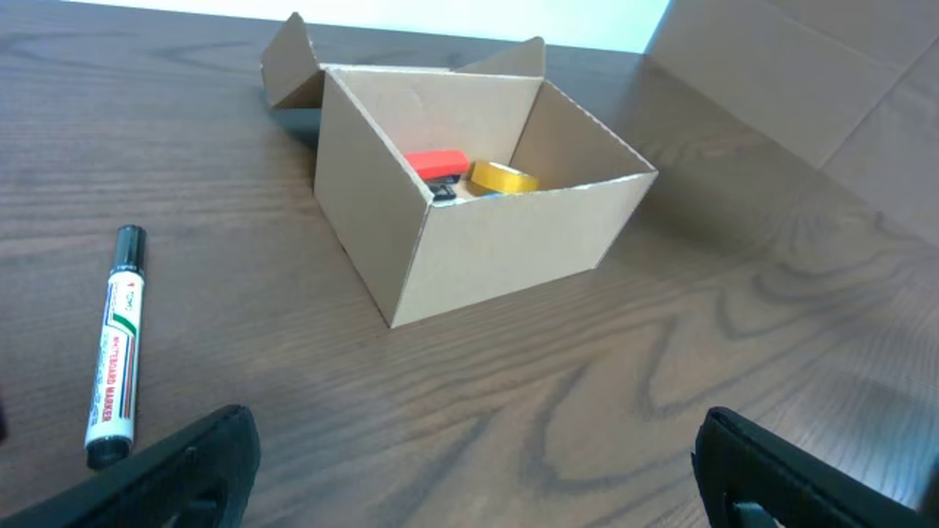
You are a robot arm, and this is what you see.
the tape roll lateral position vs fingertips ... 17 mm to the right
forward distance from fingertips along the gripper's axis to the tape roll ... 319 mm
